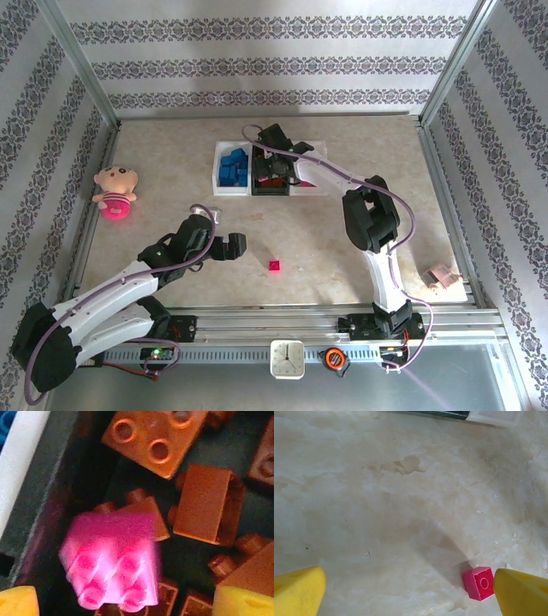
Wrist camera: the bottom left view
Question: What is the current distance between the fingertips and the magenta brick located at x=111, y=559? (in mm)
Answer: 26 millimetres.

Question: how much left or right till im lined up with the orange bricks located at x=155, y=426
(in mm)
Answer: Right by 12 millimetres.

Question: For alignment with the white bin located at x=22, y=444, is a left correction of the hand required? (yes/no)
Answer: Yes.

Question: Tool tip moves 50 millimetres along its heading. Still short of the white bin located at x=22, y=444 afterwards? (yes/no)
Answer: No.

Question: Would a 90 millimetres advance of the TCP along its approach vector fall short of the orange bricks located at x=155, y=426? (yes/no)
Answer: No.

